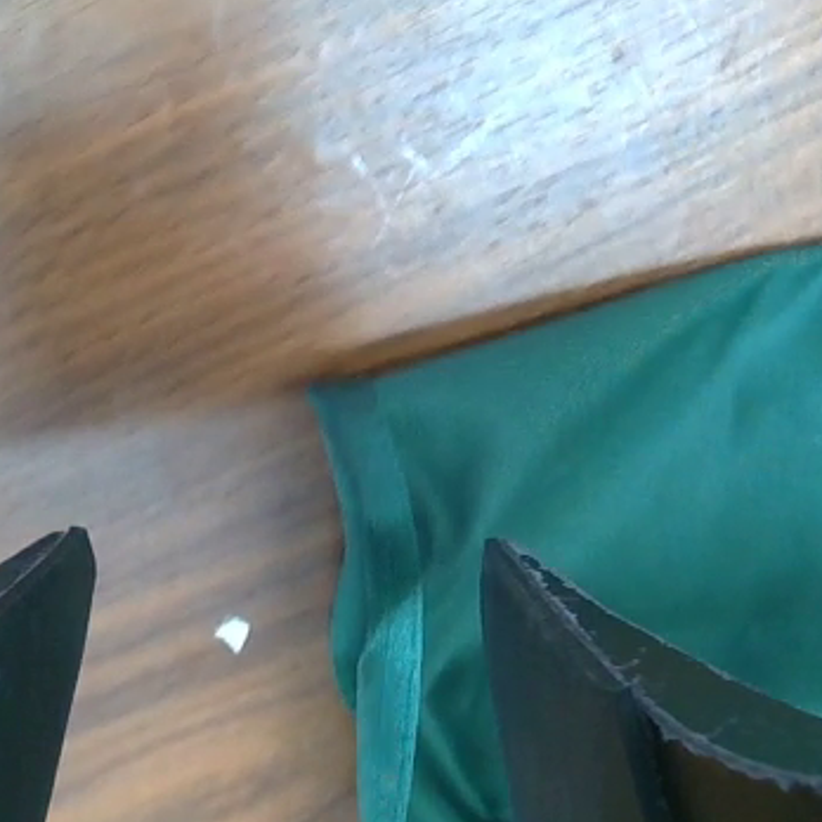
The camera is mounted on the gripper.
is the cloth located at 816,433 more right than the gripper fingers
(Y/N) Y
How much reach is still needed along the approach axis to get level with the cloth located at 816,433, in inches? 2.1 inches in the pointing direction.
